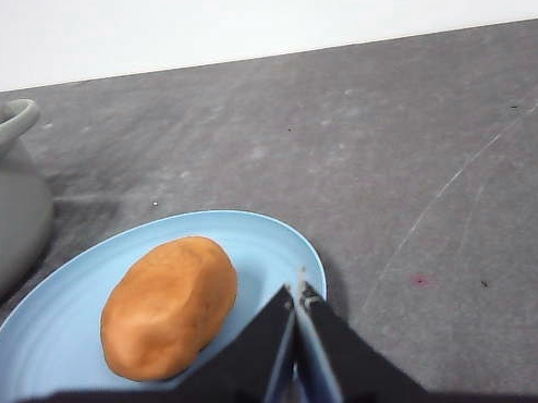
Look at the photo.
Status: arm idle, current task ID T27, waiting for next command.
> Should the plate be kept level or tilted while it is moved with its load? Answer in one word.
Level
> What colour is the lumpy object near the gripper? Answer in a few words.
Orange-brown
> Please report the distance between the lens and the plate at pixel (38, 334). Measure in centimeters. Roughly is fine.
31 cm
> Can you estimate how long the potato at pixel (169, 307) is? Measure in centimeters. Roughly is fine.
9 cm
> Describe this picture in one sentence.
A lumpy, potato-like object sits on a plate on a dark grey surface, with part of a grey rounded container at the left and a dark gripper at the bottom.
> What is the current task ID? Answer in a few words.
T27
